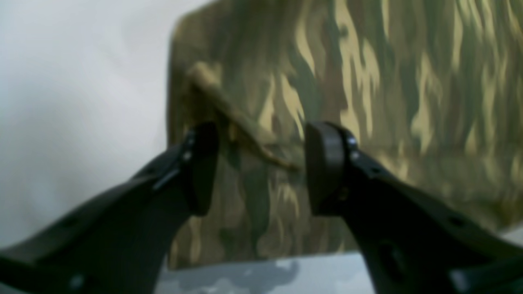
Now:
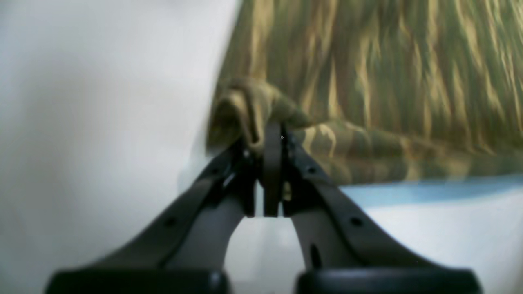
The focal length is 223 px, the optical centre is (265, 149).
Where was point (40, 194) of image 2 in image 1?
out of view
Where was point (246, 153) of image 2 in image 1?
on the gripper
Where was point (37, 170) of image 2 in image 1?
out of view
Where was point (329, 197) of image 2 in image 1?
on the gripper
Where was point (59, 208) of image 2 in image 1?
out of view
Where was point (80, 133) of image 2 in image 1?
out of view
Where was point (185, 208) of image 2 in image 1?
on the gripper
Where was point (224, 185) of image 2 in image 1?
on the gripper
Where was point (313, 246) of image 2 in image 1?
on the gripper
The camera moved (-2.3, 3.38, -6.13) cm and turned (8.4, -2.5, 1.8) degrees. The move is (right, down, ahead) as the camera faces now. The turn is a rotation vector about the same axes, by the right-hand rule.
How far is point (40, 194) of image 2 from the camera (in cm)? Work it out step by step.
Same point in image 1: out of view, so can't triangulate
Depth ≈ 17.1 cm
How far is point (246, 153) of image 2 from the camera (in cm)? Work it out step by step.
Same point in image 1: it moves with the camera, so can't triangulate
Depth ≈ 9.8 cm
